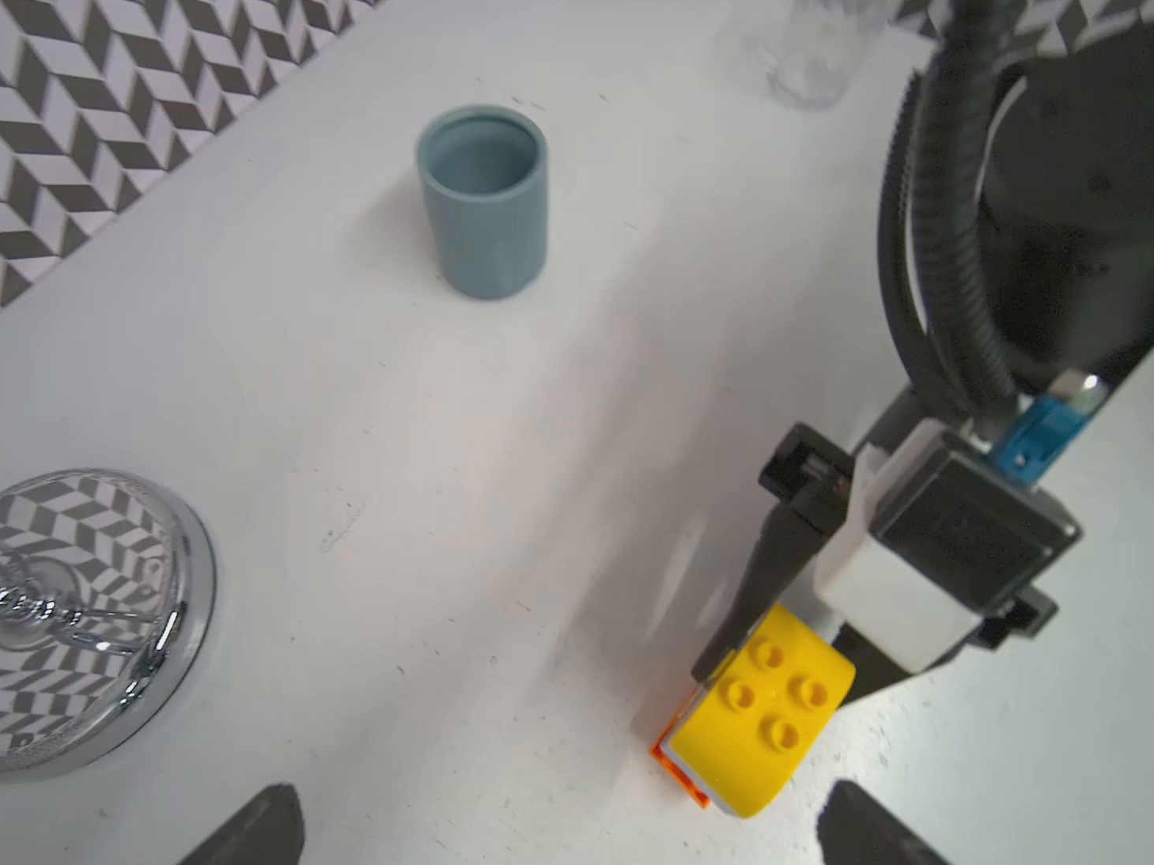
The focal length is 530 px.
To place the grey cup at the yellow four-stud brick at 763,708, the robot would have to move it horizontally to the right in the image.
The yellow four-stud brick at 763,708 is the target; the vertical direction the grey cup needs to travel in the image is down.
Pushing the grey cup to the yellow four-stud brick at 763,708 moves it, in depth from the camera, closer
